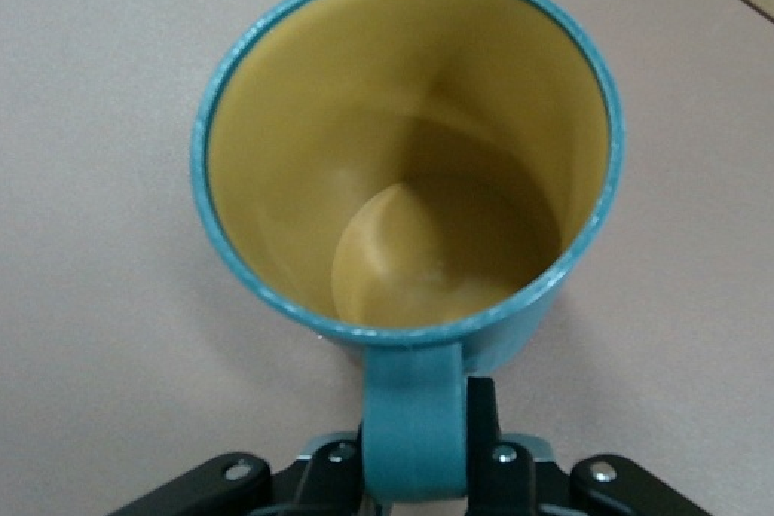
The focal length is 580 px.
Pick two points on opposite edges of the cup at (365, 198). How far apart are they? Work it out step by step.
True size ≈ 7.3 cm
Endpoints: (199, 113), (553, 295)
Apparent size = √((553 - 199)² + (295 - 113)²) = 398 px
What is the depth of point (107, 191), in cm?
20.7
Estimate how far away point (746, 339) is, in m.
0.20
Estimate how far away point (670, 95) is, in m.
0.24
